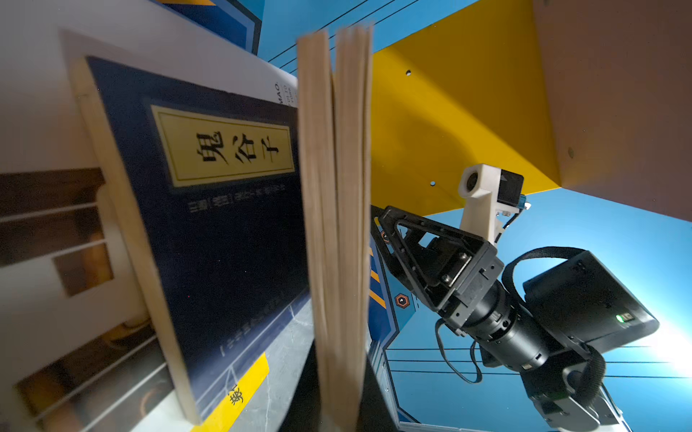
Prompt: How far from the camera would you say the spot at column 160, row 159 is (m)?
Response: The depth is 0.095 m.

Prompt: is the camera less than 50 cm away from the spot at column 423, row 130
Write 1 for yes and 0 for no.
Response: 1

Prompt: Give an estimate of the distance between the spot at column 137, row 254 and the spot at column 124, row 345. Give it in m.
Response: 0.029 m or so.

